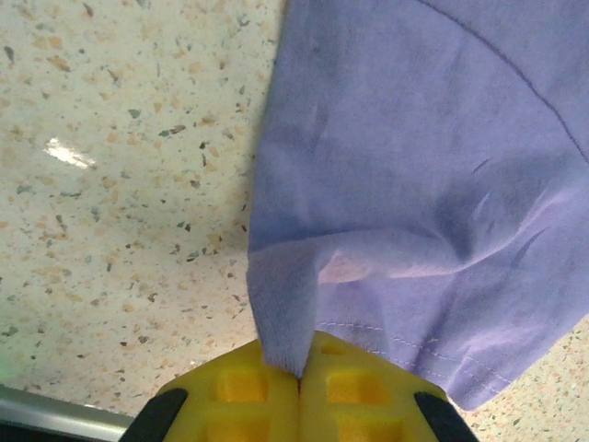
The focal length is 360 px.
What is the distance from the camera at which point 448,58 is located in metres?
0.10

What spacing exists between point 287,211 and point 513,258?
95mm

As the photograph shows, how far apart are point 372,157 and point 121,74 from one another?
7.3 centimetres

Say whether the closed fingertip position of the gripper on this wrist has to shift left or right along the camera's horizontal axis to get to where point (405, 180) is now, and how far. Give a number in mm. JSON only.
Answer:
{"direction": "right", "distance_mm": 35}

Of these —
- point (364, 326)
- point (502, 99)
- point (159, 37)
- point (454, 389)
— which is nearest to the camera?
point (159, 37)

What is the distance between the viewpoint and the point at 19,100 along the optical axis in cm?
8.6

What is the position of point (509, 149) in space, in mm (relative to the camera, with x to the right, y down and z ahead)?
(73, -24, 120)

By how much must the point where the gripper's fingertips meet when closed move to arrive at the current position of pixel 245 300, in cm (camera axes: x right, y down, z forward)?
(-1.8, -0.7, 3.1)

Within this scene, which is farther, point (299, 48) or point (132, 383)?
point (132, 383)

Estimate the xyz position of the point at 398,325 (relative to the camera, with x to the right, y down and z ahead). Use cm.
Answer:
(4.1, 4.1, 14.0)

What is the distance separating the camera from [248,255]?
0.11m

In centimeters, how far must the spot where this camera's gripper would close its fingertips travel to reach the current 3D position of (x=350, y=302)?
4.2

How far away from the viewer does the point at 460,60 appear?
0.344ft

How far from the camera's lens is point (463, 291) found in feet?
0.46

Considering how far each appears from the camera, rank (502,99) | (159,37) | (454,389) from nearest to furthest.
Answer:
(159,37) → (502,99) → (454,389)

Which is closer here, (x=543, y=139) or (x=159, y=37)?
(x=159, y=37)

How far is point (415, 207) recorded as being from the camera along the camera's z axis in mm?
121

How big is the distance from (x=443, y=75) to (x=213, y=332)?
0.11m

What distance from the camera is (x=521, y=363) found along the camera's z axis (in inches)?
6.36

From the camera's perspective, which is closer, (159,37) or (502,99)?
(159,37)

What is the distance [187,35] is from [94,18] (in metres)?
0.02

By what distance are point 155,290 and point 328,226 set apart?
0.06 metres

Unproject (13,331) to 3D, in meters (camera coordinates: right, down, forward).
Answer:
(-0.088, 0.035, 0.111)

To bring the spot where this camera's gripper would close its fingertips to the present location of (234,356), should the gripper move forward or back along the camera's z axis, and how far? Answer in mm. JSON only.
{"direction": "back", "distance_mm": 18}

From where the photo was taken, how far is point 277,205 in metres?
0.11

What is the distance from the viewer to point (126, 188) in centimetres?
10.0

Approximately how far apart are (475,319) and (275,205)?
9.5cm
